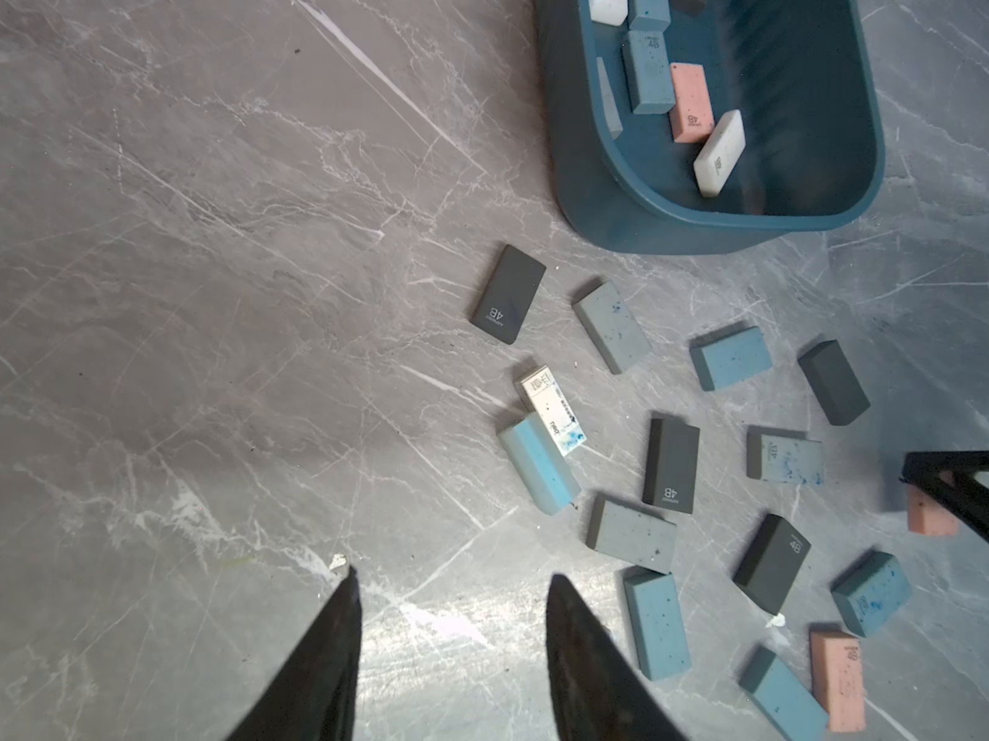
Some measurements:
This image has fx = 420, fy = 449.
Turning the image 90 degrees clockwise, in which half would the white eraser at <719, 155> land, top or bottom?
Answer:
bottom
Counting pixel columns from the left edge, does the pink eraser at <690, 117> sit in a lower-numbered column than the dark eraser at <509, 291>?
Answer:
no
Which way should I push the dark eraser at <509, 291> to get it closer to the pink eraser at <690, 117>: right or left, from the camera's view?
Answer:
right
Using screen coordinates where y increases downward, is the dy needed to move a cursor from the white eraser at <719, 155> to the dark eraser at <509, 291> positive or negative?
Answer:
positive
Relative to the gripper in the camera image, which side does the white eraser at <719, 155> leave unoccupied, right or left?
Answer:
left
